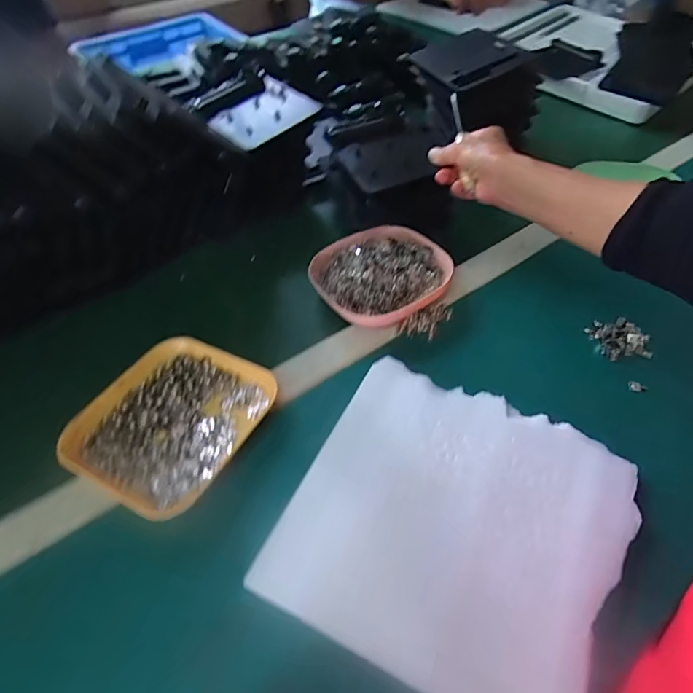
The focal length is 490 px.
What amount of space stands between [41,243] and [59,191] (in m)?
0.065

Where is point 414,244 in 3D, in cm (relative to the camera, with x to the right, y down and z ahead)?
(7.8, -11.7, 54.5)

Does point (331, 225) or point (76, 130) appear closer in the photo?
point (76, 130)

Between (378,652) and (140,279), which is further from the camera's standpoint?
(140,279)

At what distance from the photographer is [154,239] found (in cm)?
53.9

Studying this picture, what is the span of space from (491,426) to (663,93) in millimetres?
644

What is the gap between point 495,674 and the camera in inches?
12.15

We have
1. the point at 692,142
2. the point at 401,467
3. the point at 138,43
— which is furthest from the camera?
the point at 138,43

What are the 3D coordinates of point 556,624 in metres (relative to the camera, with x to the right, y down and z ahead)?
(0.137, 0.180, 0.321)

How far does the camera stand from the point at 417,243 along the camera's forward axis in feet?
1.790

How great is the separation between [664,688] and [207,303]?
521 millimetres

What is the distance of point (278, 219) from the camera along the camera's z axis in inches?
22.83

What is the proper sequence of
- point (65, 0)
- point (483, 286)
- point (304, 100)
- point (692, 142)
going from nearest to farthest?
point (483, 286) < point (304, 100) < point (692, 142) < point (65, 0)

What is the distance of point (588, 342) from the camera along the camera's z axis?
1.544 feet

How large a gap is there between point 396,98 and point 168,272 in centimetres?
44.3

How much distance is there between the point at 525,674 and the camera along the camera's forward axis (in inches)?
12.07

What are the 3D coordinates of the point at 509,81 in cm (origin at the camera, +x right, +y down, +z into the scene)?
(19.3, -31.4, 55.1)

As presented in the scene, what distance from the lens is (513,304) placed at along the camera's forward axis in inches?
19.78

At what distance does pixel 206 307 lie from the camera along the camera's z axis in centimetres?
58.3

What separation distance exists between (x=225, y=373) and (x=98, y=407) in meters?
0.110

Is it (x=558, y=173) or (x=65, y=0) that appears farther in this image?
(x=65, y=0)

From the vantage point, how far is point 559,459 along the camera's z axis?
39.1 centimetres

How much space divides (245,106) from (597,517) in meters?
0.574
